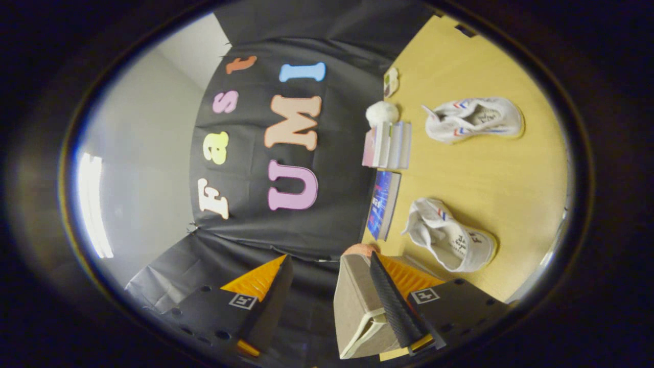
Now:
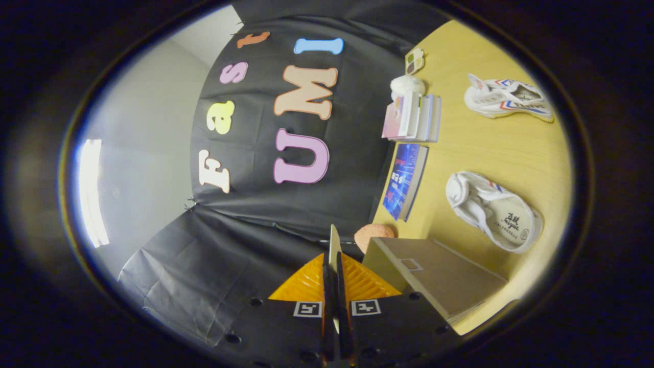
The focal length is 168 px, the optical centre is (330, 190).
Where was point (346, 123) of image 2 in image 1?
[331, 151]
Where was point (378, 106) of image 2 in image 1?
[360, 133]
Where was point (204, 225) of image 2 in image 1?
[206, 247]
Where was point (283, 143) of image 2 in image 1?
[275, 174]
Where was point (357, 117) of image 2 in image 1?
[341, 145]
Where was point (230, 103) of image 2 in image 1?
[224, 134]
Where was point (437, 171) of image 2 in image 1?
[408, 196]
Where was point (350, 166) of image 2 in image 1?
[337, 192]
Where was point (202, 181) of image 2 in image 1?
[202, 207]
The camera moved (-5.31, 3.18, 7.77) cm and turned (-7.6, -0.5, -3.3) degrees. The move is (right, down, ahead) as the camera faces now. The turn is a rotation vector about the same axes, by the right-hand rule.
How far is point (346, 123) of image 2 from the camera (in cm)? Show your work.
In image 1: (331, 151)
Lens distortion: too large to triangulate
Depth ≈ 79.8 cm
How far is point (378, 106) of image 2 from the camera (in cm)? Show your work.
In image 1: (360, 133)
Lens distortion: too large to triangulate
Depth ≈ 75.0 cm
